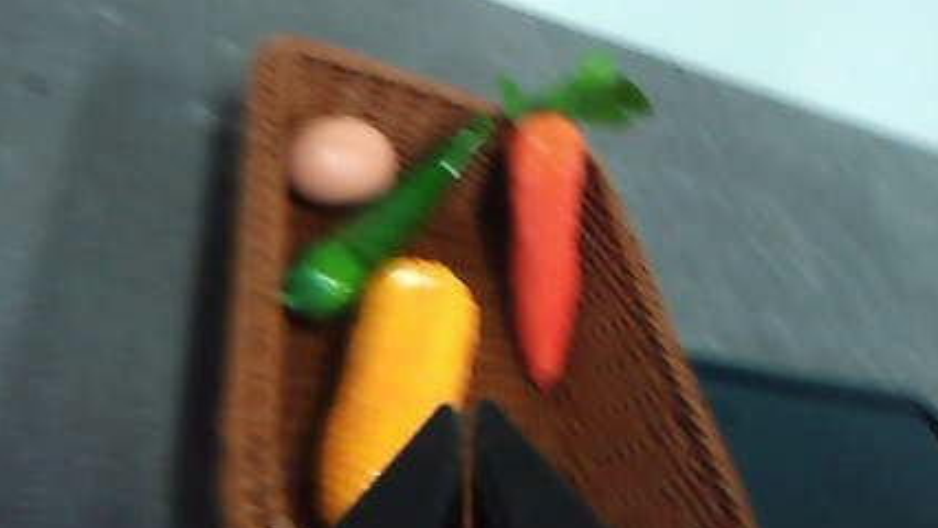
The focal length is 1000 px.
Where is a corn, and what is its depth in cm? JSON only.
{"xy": [393, 377], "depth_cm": 35.6}
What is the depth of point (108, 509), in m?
0.330
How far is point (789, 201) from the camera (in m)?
0.791
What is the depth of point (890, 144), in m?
1.033
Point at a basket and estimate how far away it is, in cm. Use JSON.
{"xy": [639, 423], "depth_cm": 41.8}
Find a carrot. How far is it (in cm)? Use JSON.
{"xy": [544, 238], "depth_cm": 48.0}
